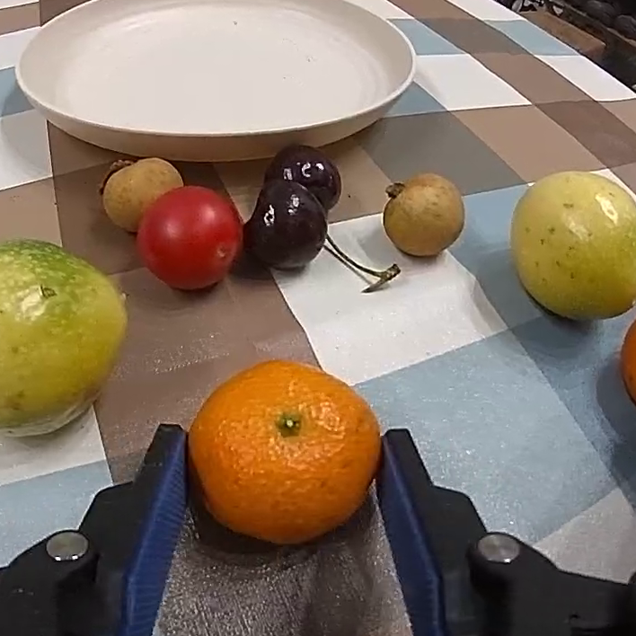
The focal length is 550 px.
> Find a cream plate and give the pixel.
column 216, row 67
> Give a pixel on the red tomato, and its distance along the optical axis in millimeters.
column 189, row 235, 155mm
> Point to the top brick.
not found
